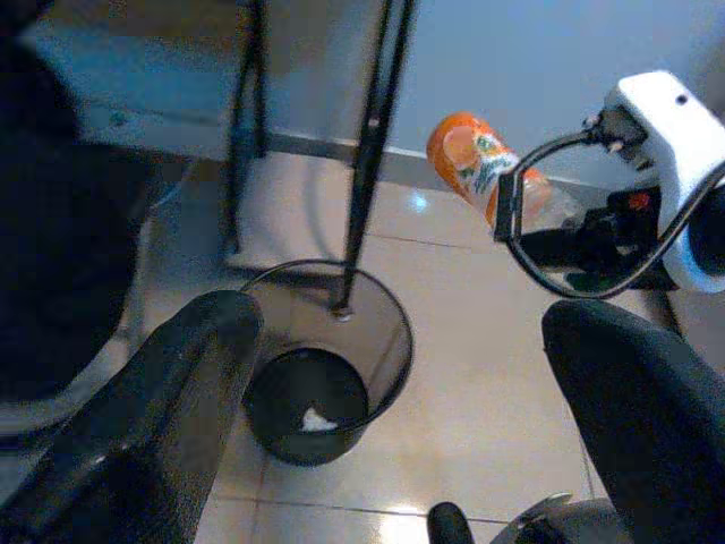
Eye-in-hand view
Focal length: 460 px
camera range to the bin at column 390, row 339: 69 cm.
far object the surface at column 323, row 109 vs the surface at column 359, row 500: The surface at column 323, row 109.
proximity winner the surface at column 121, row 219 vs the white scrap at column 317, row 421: The surface at column 121, row 219.
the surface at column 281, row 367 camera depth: 81 cm.
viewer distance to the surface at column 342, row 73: 88 cm.
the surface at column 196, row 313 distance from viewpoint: 8 cm.
